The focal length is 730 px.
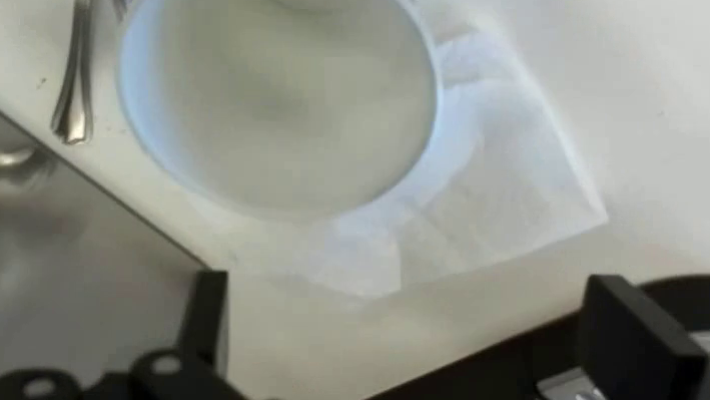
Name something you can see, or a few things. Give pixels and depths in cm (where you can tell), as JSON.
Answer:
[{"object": "white tapered swirl-printed paper cup", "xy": [281, 80]}, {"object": "spoons", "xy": [78, 80], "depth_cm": 33.1}]

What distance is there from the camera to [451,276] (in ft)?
1.313

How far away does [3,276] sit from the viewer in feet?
0.983

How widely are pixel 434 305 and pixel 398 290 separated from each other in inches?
0.88

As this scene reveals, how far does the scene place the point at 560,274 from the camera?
393mm

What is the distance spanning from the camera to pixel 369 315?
0.429m

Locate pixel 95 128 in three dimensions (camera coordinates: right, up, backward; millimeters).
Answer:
(-129, 36, -354)

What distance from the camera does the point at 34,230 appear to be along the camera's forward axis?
32.6 centimetres

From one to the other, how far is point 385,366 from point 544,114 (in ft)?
0.665

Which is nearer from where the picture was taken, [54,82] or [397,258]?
[54,82]

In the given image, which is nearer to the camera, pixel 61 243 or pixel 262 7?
pixel 262 7

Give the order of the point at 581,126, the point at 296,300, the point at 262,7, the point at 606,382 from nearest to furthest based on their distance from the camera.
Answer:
the point at 606,382
the point at 262,7
the point at 581,126
the point at 296,300

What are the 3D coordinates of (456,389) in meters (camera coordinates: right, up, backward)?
(0.058, -0.111, -0.436)

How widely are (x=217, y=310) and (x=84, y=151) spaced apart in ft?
0.845

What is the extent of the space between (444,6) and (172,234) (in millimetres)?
193

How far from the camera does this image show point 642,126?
330 millimetres

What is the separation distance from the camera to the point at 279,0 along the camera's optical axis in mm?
293

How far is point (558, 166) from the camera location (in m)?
0.347
